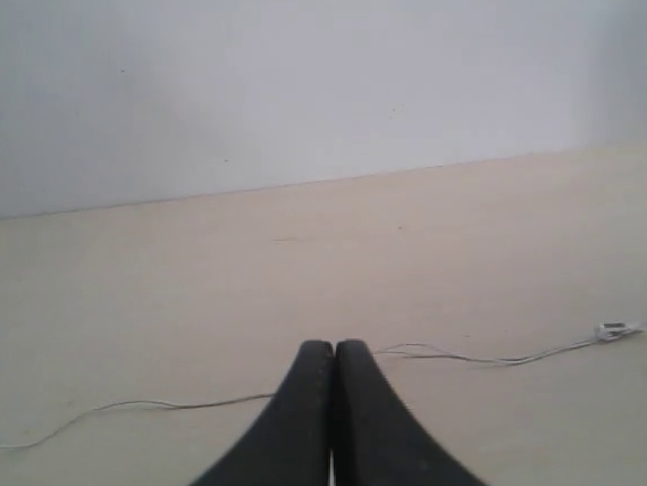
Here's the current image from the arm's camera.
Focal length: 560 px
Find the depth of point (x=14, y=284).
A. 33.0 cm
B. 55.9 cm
B.
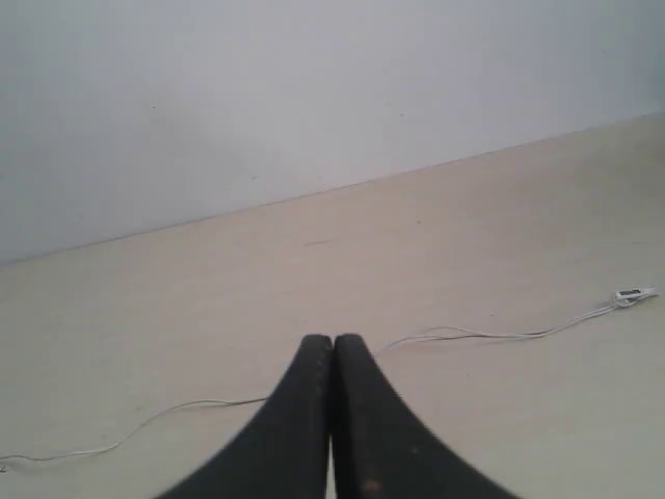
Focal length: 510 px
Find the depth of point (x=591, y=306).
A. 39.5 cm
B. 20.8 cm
A.
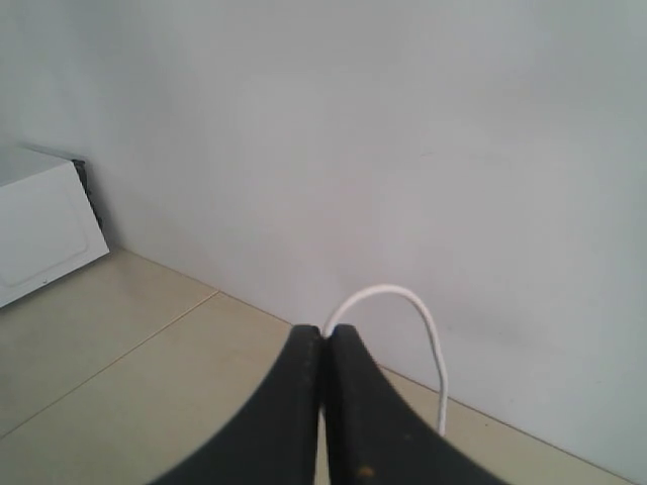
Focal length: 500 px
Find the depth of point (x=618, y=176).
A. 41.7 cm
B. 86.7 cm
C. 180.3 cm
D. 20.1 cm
A.
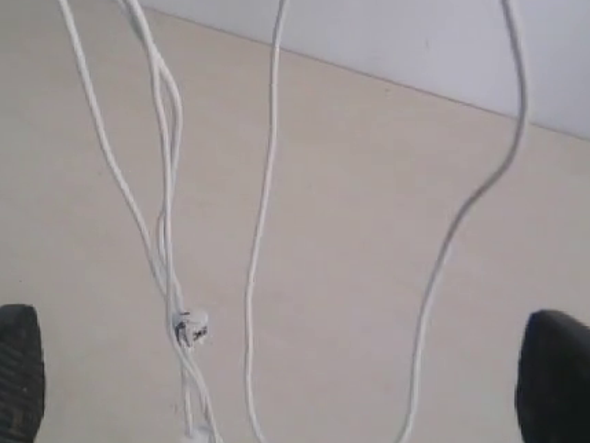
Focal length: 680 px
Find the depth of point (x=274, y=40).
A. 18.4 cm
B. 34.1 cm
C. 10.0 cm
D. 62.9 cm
D.
